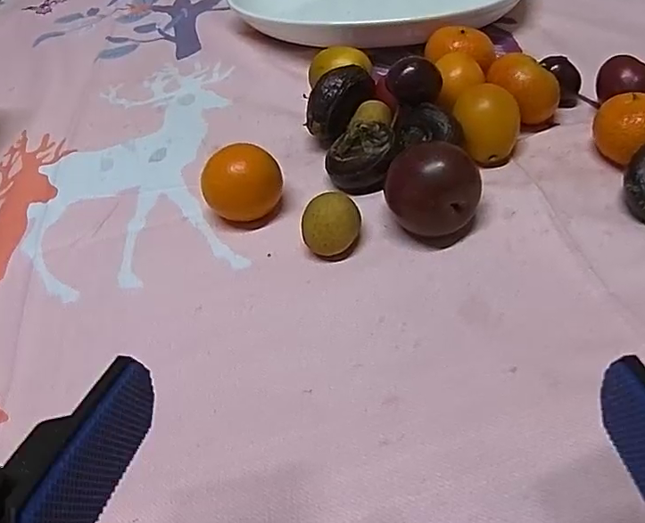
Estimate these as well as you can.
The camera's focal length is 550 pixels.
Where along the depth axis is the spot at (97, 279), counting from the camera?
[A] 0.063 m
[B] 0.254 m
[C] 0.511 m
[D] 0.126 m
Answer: [B]
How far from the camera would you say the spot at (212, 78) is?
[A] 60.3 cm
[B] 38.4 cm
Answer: [B]
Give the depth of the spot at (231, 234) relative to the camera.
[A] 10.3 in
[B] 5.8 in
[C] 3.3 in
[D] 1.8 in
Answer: [A]
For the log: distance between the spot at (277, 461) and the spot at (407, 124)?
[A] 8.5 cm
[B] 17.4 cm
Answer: [B]
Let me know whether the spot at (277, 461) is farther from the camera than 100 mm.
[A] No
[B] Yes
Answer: [B]
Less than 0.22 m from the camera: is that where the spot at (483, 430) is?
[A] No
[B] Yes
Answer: [B]
